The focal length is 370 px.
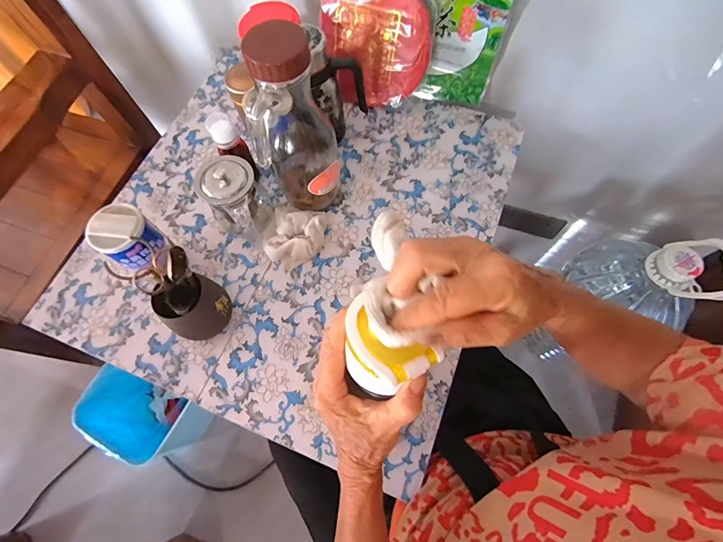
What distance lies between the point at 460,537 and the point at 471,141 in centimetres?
54.2

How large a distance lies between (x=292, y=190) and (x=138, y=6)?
57.5 cm

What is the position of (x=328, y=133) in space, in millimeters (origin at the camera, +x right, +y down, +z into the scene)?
(-41, -174, 465)

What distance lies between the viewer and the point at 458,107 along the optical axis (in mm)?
639

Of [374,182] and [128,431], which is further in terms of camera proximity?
[128,431]

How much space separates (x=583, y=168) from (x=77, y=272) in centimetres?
90.9

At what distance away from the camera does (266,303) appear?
51.9cm

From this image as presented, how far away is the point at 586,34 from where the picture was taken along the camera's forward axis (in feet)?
1.71

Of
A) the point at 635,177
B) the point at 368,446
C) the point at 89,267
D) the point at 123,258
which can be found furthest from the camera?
the point at 635,177

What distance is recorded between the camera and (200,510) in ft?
2.92

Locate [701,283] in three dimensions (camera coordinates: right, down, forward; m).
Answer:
(0.556, 0.020, 0.600)

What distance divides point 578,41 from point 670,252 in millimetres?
367

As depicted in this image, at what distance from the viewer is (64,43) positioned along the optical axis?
0.58 meters

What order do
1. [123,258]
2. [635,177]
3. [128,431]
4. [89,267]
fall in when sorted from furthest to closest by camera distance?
1. [128,431]
2. [635,177]
3. [89,267]
4. [123,258]

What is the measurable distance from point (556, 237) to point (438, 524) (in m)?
0.78

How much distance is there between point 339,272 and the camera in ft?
1.75

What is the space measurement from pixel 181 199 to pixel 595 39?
0.67 metres

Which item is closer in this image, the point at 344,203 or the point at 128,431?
the point at 344,203

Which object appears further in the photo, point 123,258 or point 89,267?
point 89,267

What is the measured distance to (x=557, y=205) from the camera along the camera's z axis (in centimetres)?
84.8

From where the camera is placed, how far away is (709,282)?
588mm

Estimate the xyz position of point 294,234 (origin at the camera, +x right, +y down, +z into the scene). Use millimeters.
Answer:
(-97, -53, 532)

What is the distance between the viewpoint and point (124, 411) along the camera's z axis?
33.90 inches
